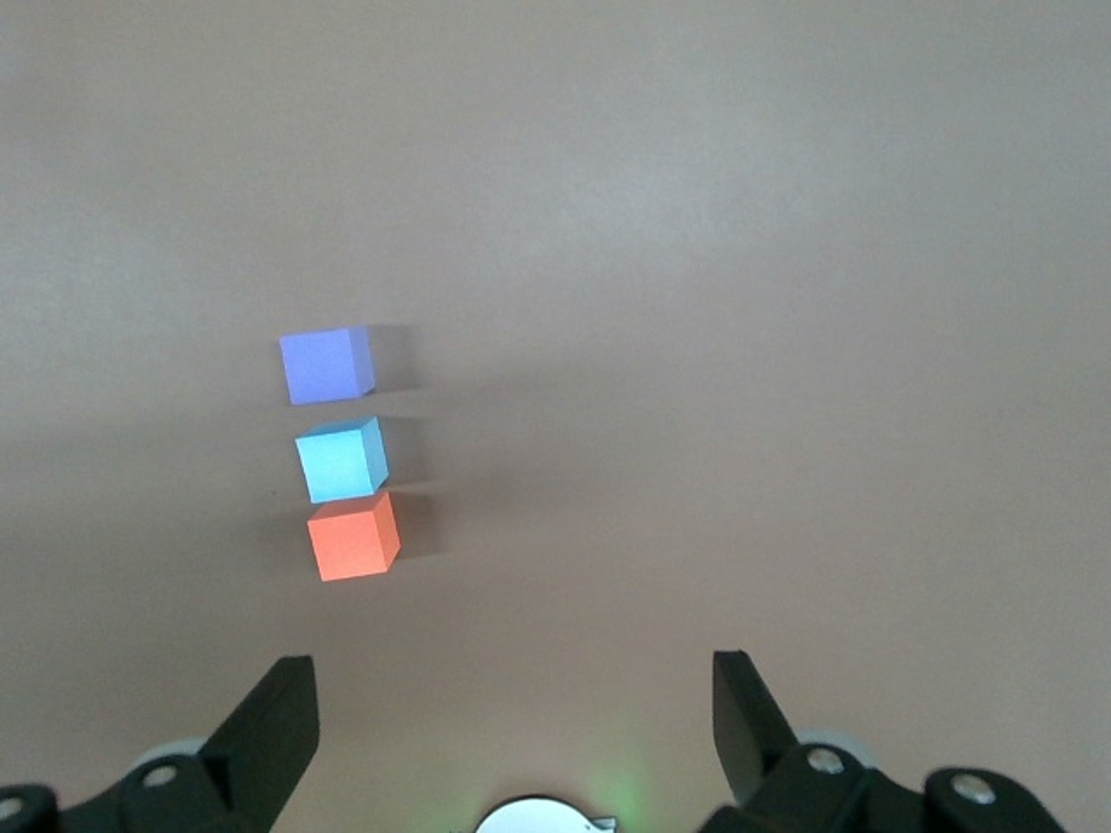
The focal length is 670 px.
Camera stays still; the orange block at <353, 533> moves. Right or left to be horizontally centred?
right
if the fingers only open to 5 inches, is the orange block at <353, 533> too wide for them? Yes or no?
no
